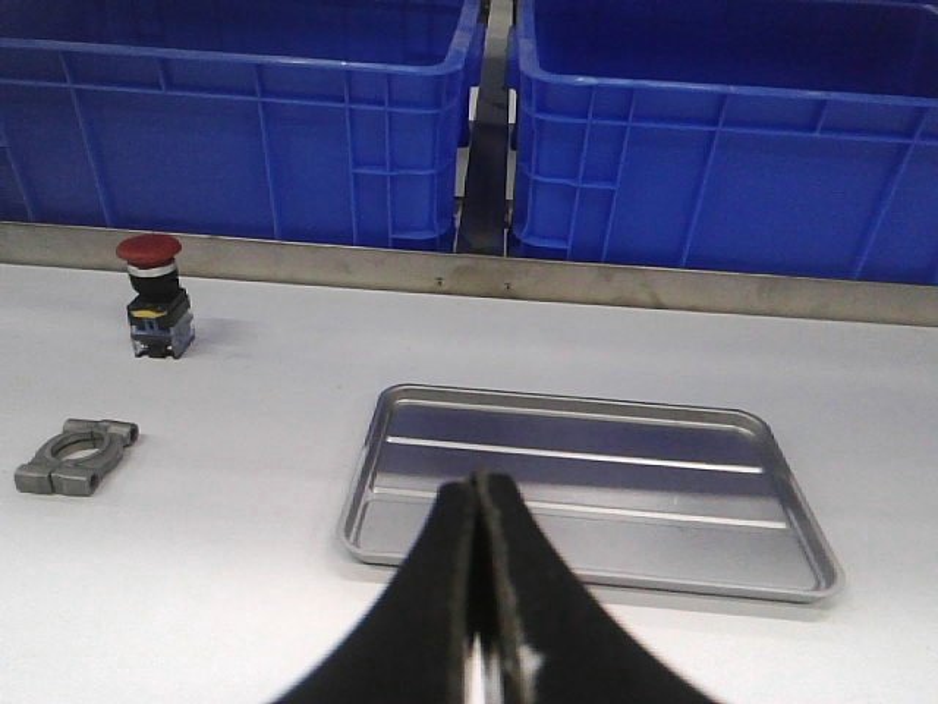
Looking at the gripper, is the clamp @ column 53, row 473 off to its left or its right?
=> left
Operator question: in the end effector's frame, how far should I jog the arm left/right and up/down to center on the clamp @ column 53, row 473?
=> 204 mm left / 117 mm down
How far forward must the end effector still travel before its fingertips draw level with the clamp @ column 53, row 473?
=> 214 mm
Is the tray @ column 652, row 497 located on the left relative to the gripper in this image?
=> no
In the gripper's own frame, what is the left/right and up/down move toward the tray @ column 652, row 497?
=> 96 mm right / 141 mm down
